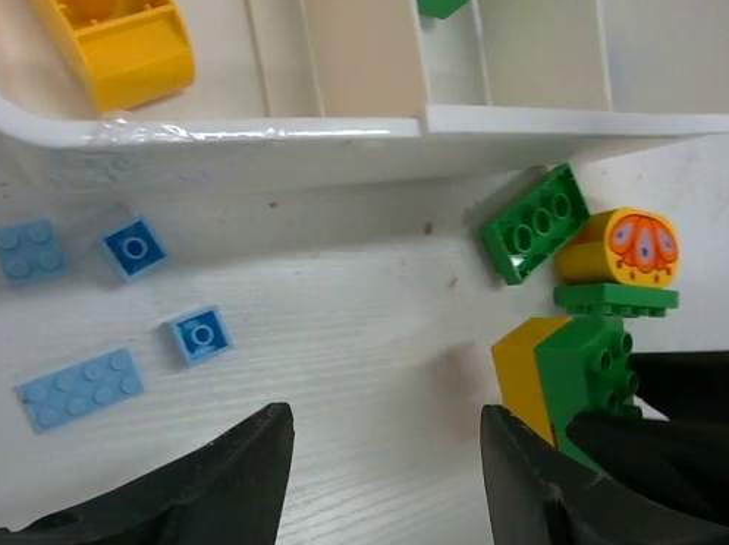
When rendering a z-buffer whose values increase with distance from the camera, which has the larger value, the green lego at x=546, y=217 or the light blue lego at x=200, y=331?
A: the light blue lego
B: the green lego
B: the green lego
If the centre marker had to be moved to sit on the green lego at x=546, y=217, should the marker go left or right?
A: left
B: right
B: right
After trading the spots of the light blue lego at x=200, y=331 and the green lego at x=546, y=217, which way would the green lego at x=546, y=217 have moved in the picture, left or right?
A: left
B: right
A: left
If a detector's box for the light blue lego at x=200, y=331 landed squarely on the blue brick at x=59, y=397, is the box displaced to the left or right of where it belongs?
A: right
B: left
B: left
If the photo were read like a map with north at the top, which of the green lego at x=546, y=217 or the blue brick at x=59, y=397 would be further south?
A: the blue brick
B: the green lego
A: the blue brick
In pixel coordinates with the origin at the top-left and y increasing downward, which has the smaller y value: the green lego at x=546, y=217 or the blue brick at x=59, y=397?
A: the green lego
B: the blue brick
A: the green lego
